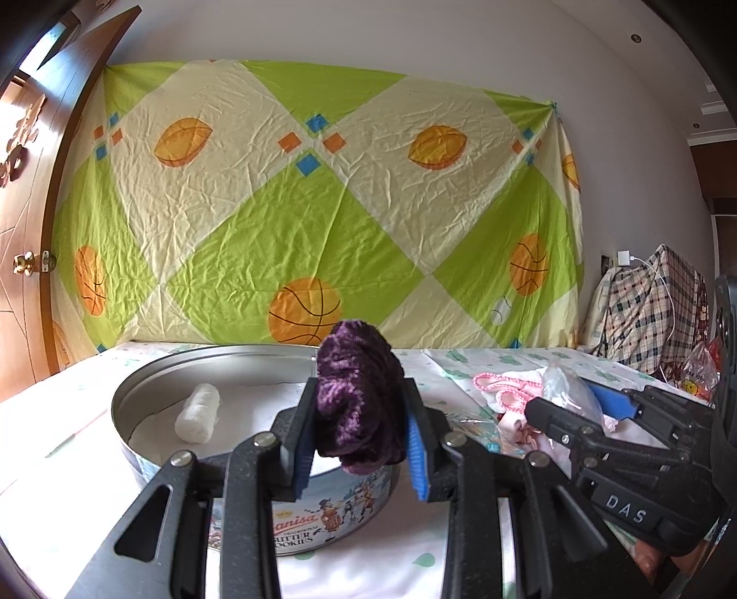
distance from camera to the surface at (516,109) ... 538 millimeters.
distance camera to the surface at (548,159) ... 576 millimeters.
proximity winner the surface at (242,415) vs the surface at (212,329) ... The surface at (242,415).
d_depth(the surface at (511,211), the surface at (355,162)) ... 82 millimeters.
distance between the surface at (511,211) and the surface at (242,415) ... 692 millimeters.
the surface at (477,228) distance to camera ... 573 millimeters.
